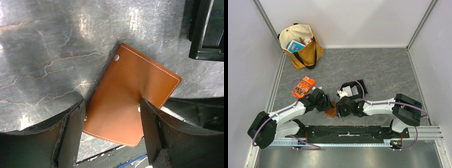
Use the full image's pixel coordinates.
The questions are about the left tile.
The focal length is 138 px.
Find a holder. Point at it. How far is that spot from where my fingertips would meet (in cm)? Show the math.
Where the fingertips would meet: at (112, 102), depth ~ 14.9 cm
Holder: at (133, 87), depth ~ 14.7 cm
Forward = object depth - fingertip depth = 14.7 - 14.9 = -0.2 cm
Right of the fingertips ~ 2.2 cm
Down from the fingertips ~ -1.6 cm
Total distance = sqrt(forward**2 + right**2 + down**2) = sqrt((-0.2)**2 + 2.2**2 + (-1.6)**2) = 2.7 cm
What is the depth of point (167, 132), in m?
0.07
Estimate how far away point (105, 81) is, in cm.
14.2
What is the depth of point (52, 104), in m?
0.14
